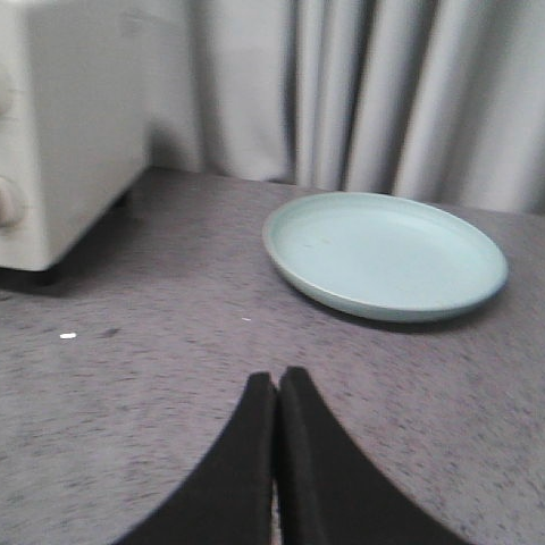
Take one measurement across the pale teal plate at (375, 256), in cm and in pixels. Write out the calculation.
Actual size ≈ 20.1 cm
Edge pixels: (263, 234), (505, 282)
Size in pixels = √((505 − 263)² + (282 − 234)²) = 247 px
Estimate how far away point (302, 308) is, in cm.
43.2
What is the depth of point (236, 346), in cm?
38.5
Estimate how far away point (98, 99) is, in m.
0.426
